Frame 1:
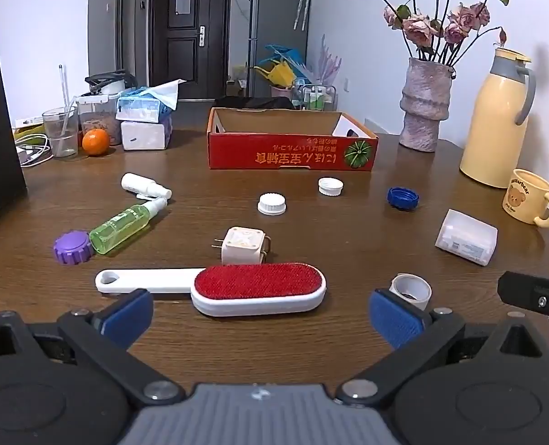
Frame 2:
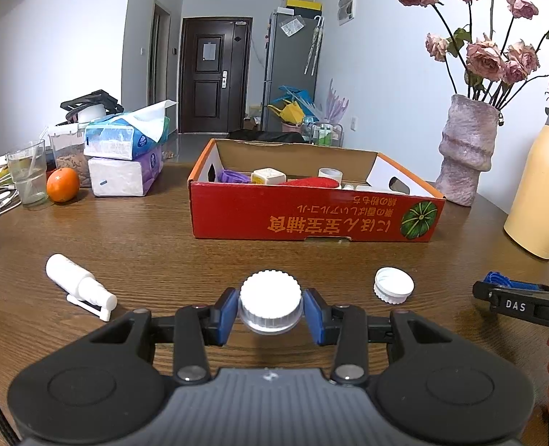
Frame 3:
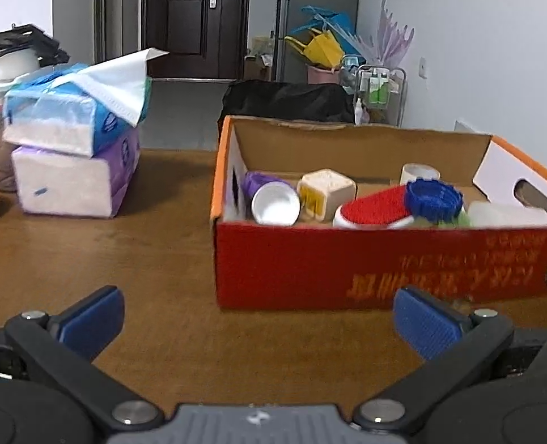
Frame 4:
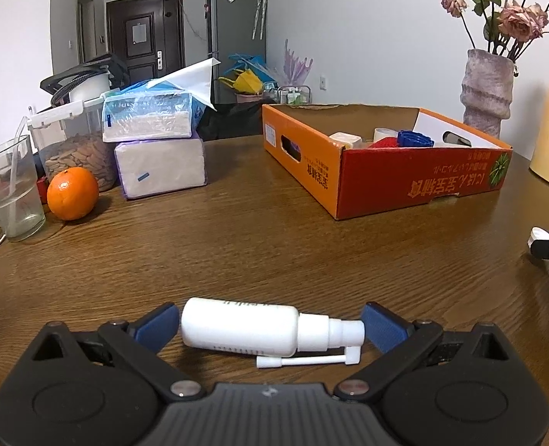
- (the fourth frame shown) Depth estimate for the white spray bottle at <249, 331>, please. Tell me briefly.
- I'd say 5.5 inches.
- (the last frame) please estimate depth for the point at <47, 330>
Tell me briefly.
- 2.7 inches, roughly.
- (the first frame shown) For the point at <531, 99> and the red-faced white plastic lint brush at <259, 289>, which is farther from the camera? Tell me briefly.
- My answer is the point at <531, 99>.
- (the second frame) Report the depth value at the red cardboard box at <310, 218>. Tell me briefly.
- 12.2 inches.
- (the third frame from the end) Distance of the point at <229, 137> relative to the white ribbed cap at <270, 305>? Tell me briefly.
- Approximately 55.3 inches.
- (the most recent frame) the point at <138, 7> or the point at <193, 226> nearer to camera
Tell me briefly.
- The nearer one is the point at <193, 226>.
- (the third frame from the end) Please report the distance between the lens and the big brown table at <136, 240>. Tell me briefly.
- 11.7 inches, roughly.
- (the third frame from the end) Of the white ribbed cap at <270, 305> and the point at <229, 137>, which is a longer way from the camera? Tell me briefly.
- The more distant is the point at <229, 137>.
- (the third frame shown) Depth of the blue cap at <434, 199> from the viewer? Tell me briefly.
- 13.9 inches, roughly.
